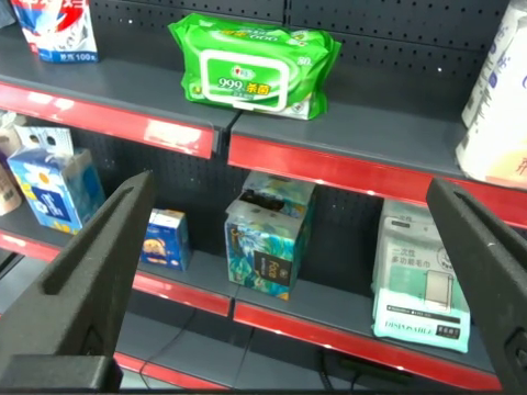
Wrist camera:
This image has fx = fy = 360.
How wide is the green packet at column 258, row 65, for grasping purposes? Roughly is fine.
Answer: Maybe 110 mm.
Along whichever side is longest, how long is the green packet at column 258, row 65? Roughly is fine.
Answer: around 179 mm
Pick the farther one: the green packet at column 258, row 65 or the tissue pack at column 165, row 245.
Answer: The tissue pack is the more distant one.
